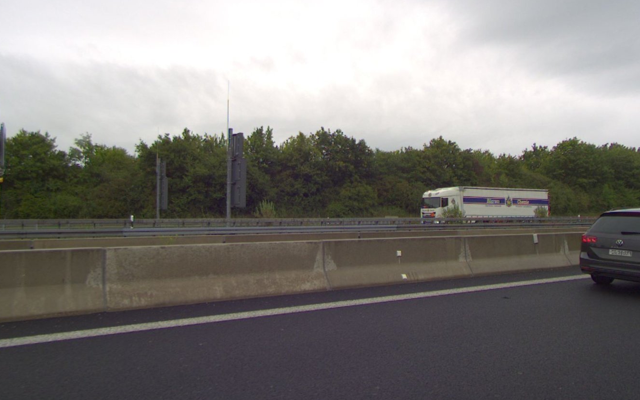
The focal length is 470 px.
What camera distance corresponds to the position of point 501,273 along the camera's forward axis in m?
9.80

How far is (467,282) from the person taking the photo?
8.64m

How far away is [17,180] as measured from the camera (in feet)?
172

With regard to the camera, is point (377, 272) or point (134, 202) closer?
point (377, 272)

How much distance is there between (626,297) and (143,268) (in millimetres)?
7286

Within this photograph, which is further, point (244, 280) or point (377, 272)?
point (377, 272)

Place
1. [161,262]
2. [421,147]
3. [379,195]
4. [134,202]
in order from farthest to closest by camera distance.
[421,147]
[379,195]
[134,202]
[161,262]

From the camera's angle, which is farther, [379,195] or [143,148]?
[379,195]

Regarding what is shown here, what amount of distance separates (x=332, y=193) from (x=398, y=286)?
55.3 meters

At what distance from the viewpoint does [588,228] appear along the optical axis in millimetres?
7955

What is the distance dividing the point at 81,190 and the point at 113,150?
843 cm

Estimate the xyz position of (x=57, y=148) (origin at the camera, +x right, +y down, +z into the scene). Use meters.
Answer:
(-31.95, -6.07, 55.99)

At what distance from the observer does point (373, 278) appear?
847 centimetres

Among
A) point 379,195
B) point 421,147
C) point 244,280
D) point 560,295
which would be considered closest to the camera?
point 244,280

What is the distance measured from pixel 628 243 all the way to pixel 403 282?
3512 millimetres

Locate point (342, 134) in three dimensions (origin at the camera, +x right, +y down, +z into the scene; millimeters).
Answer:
(3086, -8575, 64944)

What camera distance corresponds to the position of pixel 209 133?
63423 millimetres

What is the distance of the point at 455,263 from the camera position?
975 centimetres

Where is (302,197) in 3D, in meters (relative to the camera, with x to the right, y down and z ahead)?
(-2.35, -0.38, 61.69)

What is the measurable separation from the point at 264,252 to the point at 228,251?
621 millimetres

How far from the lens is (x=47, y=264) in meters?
5.88

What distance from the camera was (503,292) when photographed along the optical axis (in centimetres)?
795

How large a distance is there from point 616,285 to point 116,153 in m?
61.2
